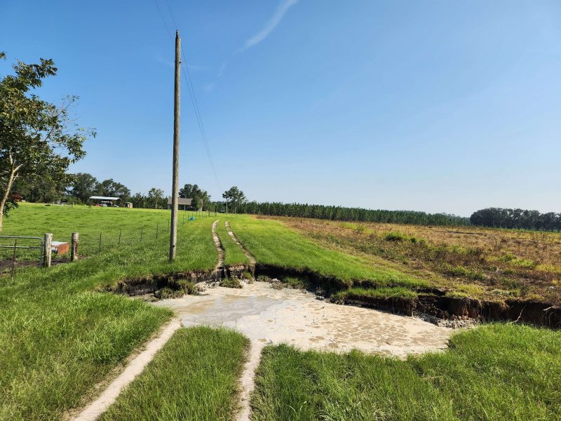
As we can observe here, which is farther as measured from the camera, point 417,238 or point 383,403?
point 417,238

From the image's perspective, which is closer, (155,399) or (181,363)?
(155,399)

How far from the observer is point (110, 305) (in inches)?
287

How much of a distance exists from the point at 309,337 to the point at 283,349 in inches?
56.8

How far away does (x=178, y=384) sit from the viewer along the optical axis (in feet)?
14.1

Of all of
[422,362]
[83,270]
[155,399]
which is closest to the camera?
[155,399]

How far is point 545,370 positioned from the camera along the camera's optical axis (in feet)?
16.5

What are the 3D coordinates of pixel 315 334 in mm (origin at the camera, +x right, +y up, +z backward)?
(948, -3380, -7672)

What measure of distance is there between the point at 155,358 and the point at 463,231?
79.6 metres

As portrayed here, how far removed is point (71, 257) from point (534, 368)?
59.0 feet

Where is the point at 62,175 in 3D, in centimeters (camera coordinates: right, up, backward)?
(-978, 155, -1258)

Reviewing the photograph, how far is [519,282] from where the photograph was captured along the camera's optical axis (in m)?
13.9

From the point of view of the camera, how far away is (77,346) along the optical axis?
5.06 meters

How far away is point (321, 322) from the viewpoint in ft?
28.2

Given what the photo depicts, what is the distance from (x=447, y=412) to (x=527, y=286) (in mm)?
12925

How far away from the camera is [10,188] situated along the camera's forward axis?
1166cm

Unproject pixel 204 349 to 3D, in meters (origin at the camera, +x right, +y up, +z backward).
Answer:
(-1.52, -2.78, -5.61)

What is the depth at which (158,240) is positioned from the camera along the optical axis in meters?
21.7

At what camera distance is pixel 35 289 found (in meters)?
8.88

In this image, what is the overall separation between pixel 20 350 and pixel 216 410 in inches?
144

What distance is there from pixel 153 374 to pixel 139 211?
73029 millimetres

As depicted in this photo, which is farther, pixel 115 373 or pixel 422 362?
pixel 422 362

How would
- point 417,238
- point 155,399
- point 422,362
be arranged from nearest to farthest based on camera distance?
point 155,399
point 422,362
point 417,238
